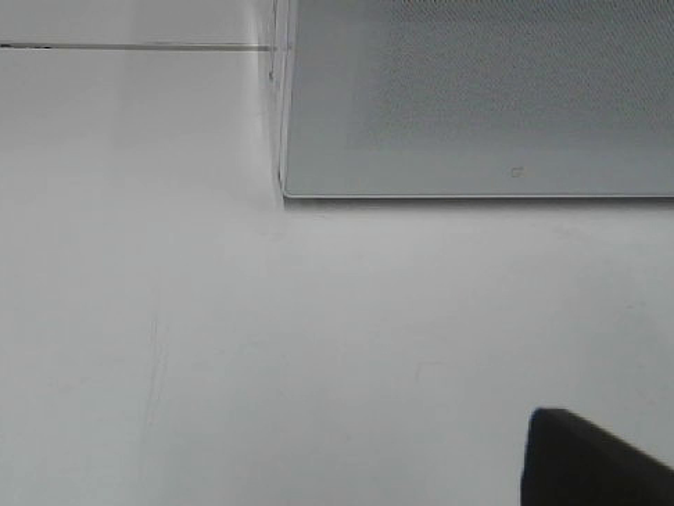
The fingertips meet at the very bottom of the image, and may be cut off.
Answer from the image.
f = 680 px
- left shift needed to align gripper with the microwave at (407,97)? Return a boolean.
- False
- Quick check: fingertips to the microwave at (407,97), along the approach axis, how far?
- 0.375 m.
